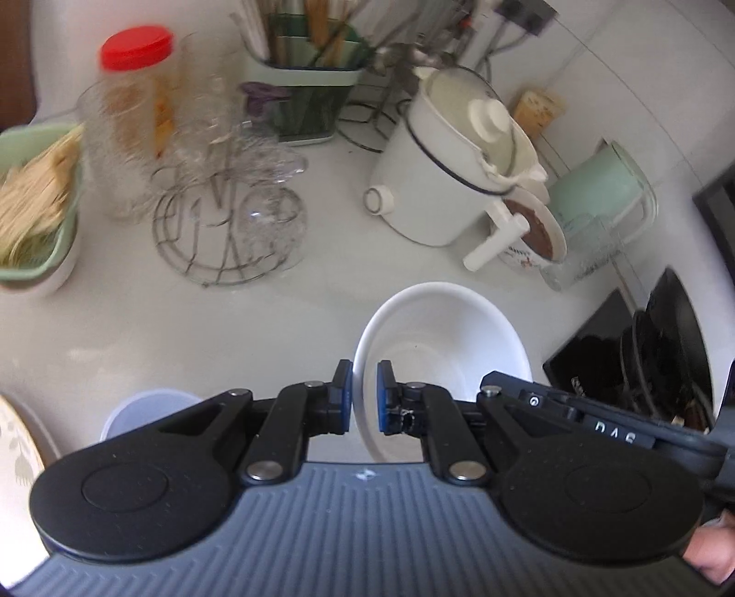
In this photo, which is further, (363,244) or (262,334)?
(363,244)

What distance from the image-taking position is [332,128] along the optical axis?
496mm

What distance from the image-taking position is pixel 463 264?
502 millimetres

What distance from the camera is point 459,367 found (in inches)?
8.16

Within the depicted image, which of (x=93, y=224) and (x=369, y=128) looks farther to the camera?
(x=369, y=128)

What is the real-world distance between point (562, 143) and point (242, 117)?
892 mm

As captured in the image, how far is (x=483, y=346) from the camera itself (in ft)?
0.657

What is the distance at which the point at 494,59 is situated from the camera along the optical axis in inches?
23.76

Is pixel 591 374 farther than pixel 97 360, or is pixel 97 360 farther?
pixel 591 374

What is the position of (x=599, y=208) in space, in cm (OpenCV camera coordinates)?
(45.3, -15.7, 54.9)

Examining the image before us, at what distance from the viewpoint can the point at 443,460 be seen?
2.50 inches

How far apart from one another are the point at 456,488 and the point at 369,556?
2.2cm

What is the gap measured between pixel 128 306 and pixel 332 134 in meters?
0.385

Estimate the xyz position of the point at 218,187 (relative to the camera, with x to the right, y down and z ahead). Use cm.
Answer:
(-18.5, -12.7, 39.1)

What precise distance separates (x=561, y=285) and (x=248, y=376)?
0.552 meters

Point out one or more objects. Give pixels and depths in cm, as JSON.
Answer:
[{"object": "red-lidded jar", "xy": [138, 50], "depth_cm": 23.4}]

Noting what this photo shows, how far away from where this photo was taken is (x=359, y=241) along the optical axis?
442 millimetres

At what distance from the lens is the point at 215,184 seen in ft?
1.279
